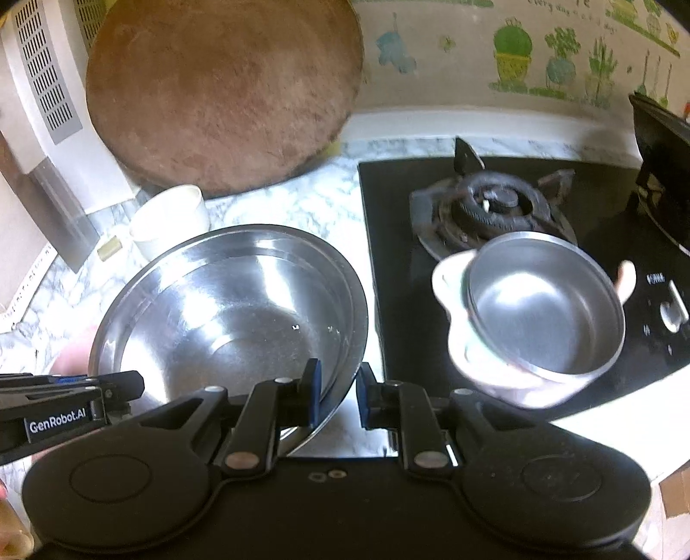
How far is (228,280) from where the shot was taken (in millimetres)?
215

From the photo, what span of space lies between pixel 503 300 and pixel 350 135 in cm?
41.5

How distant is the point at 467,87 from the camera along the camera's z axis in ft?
1.432

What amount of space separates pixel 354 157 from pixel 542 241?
0.352m

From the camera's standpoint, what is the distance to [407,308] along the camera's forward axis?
11.08 inches

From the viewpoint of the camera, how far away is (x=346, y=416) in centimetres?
22.7

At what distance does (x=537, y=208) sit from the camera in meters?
0.289

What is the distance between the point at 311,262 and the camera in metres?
0.196

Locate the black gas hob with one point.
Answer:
(431, 301)

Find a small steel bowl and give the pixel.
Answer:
(543, 310)

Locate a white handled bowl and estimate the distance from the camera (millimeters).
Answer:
[456,327], 183 millimeters

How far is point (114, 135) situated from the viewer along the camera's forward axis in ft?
1.080

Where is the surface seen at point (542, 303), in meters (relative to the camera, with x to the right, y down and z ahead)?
(0.163, 0.008, 0.219)

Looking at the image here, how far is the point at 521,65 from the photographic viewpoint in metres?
0.386

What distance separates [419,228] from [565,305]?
6.47 inches

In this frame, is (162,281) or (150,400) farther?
(162,281)

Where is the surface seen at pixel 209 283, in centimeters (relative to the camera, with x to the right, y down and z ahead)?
(-9.0, -0.6, 21.3)

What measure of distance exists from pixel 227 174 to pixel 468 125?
0.419 meters

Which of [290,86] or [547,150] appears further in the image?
[547,150]

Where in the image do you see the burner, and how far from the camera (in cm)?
(492, 206), 30.7 cm

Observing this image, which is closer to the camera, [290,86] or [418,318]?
[418,318]
